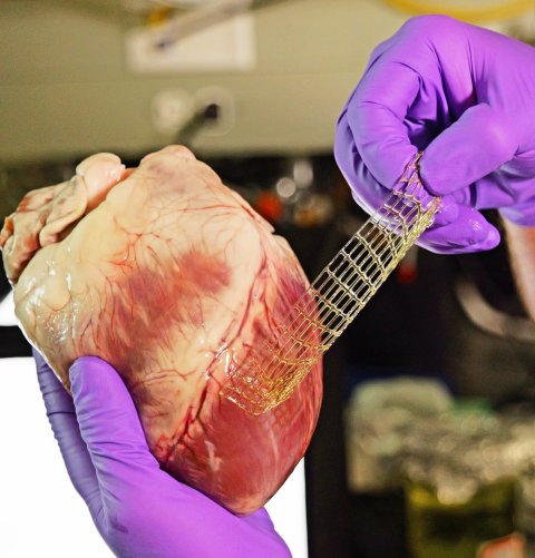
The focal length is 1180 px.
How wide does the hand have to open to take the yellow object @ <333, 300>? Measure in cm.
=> 2.3
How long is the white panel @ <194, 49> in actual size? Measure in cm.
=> 10.6
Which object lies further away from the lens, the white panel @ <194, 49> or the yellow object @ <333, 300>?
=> white panel
